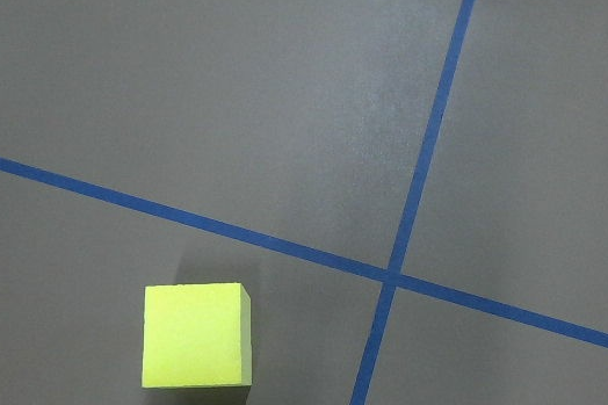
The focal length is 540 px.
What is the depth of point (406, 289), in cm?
39.4
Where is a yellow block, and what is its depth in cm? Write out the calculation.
Location: (196, 325)
Opposite edges: (194, 285), (197, 386)
Apparent size = √((197 - 194)² + (386 - 285)²) = 101 px
Real size ≈ 6.1 cm
Distance = focal length · real size / apparent size = 540 · 6.1 / 101 = 32.6 cm
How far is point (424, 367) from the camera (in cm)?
38.0
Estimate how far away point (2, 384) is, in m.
0.379
